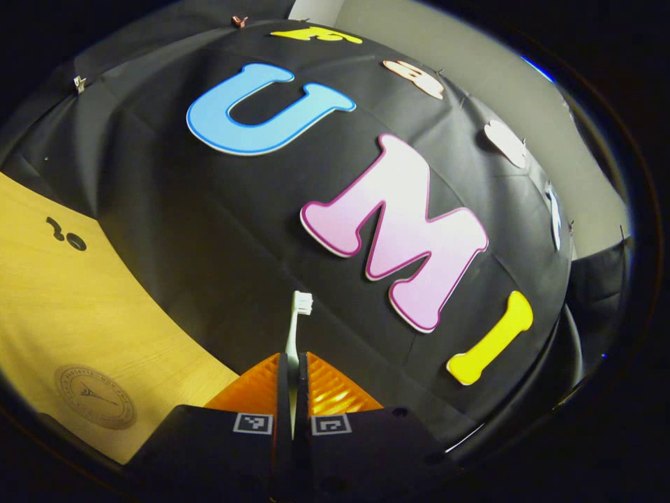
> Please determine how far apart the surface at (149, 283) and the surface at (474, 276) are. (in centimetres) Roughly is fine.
69
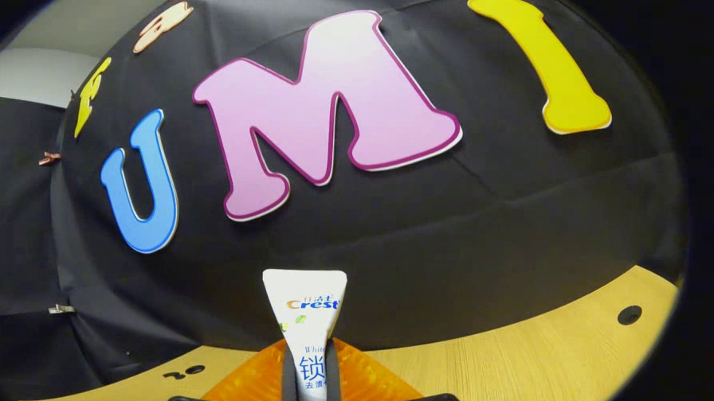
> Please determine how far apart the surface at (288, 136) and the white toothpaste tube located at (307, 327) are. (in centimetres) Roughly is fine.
29
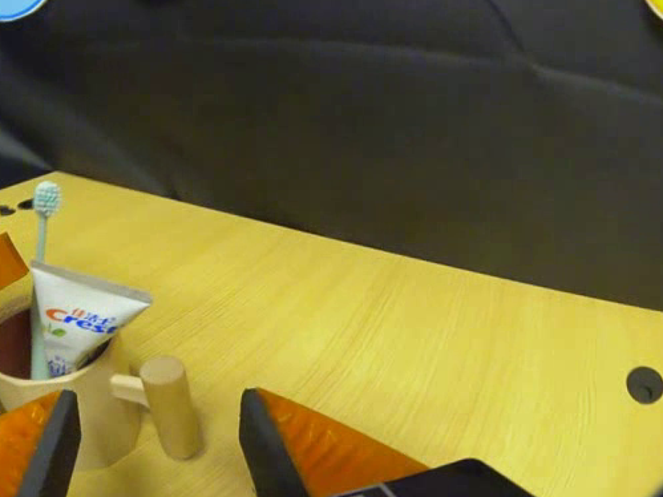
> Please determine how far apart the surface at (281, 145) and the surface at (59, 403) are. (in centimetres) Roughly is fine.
39
